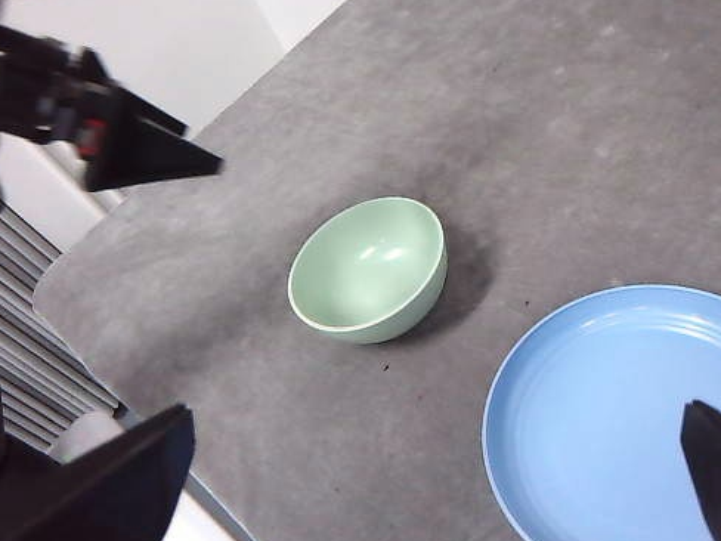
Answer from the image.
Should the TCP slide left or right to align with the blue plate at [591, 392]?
It's right for the blue plate at [591, 392].
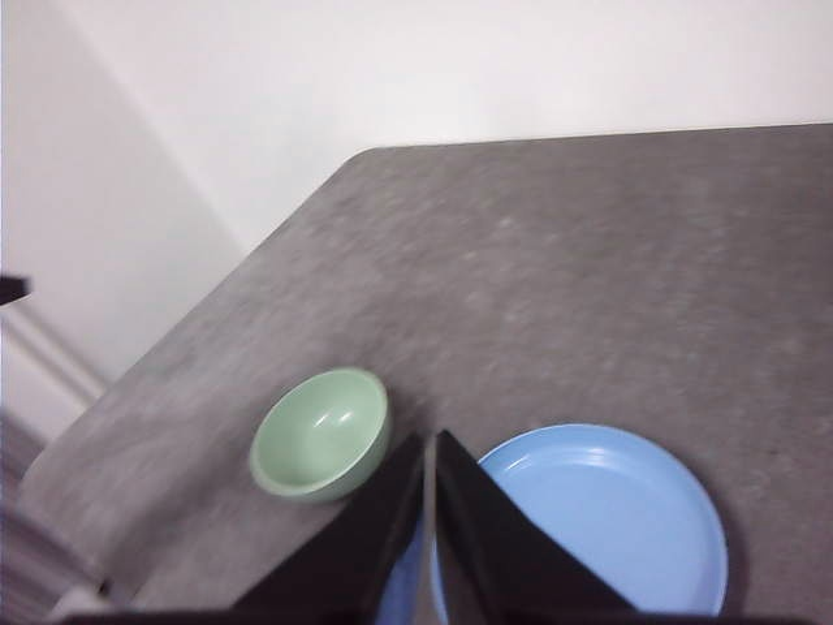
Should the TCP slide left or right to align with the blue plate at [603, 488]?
It's right for the blue plate at [603, 488].
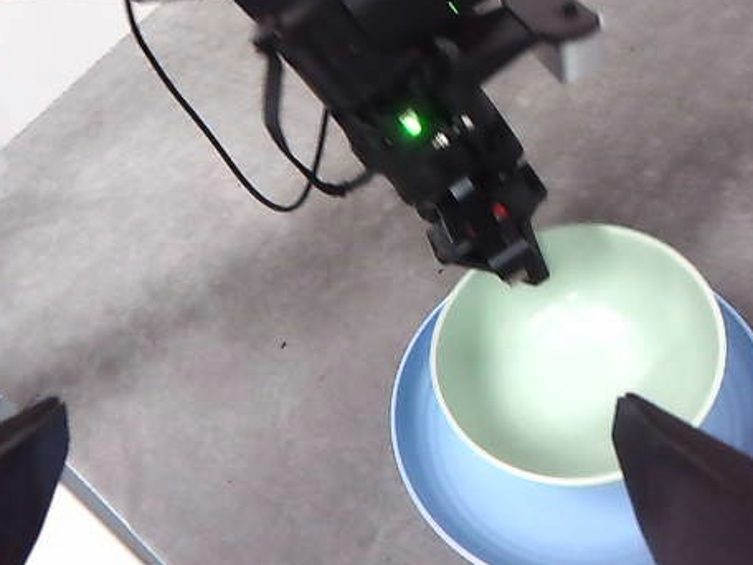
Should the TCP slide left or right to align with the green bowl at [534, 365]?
It's right for the green bowl at [534, 365].
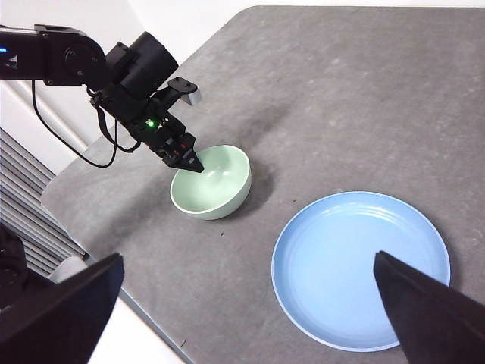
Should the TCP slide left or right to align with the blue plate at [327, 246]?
It's right for the blue plate at [327, 246].
